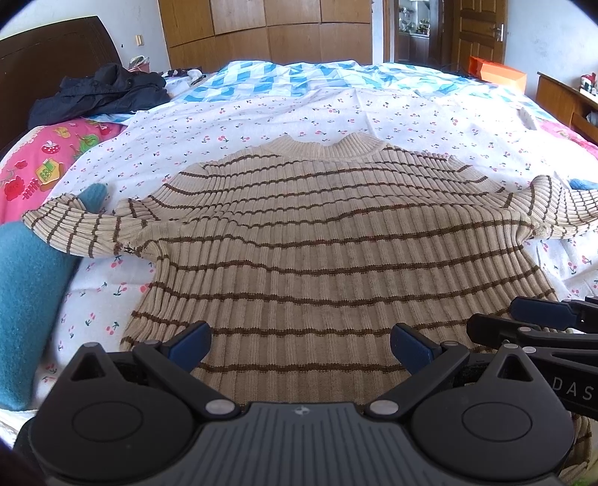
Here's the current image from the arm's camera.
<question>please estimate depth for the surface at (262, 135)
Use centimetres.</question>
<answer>Around 43.2 centimetres</answer>
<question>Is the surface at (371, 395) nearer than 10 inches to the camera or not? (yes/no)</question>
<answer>Yes</answer>
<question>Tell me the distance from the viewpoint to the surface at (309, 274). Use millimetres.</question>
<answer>Around 213 millimetres</answer>
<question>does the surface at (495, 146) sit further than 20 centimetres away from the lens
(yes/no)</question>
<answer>Yes</answer>
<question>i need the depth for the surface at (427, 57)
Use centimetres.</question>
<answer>Around 328.7 centimetres</answer>
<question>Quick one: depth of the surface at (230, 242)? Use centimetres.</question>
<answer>Around 22.4 centimetres</answer>
